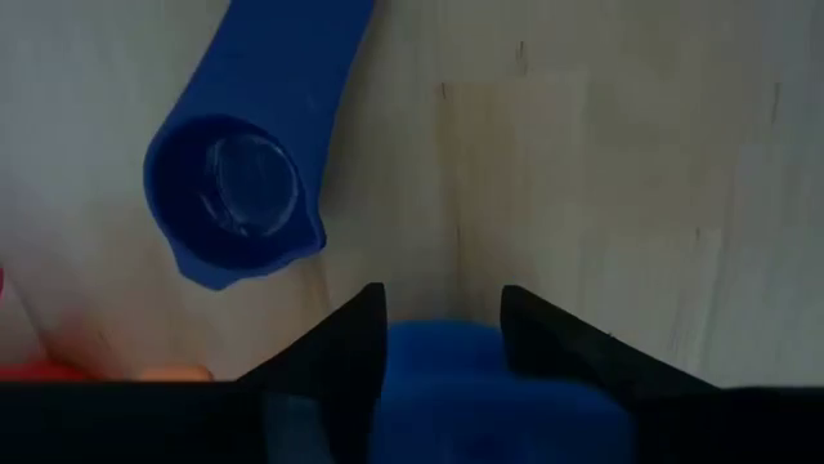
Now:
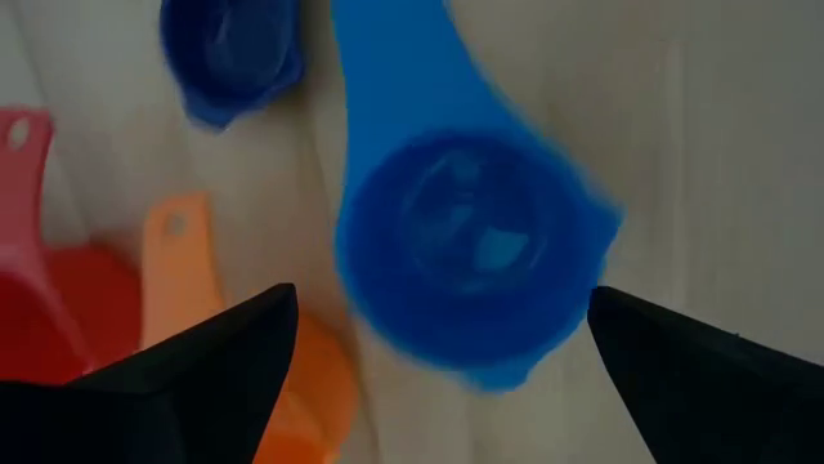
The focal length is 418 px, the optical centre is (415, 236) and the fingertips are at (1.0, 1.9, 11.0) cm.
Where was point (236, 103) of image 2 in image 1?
[241, 268]
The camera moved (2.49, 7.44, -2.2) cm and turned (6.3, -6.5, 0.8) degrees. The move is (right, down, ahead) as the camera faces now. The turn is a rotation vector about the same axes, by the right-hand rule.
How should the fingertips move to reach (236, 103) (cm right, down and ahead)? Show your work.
Same point in image 1: (241, 268)
Lens distortion: small
Without the rotation = (241, 268) rotated by (-6.3, 6.5, -0.8) degrees = (293, 315)
Shift in y = 315 - 103 = 212 px
Pixels from centre = 315 - 236 = 79 px
Depth = (focal length × move down - pixels from centre × move ahead) / shift = (418 × 7.44 - 79 × (-2.2)) / 212 = (3109.92 - (-173.8)) / 212 = 3283.72 / 212 = 15.5 cm
Right of the camera = (x - centre x) × depth / focal length = (236 - 415) × 15.5 / 418 = -6.6 cm
Down from the camera = (y - centre y) × depth / focal length = (103 - 236) × 15.5 / 418 = -4.9 cm
From the fingertips = (right, down, depth) - fingertips = (-6.6, -4.9, 15.5) - (1.0, 1.9, 11.0) = (-7.6, -6.8, 4.5) cm
Between the fingers? no
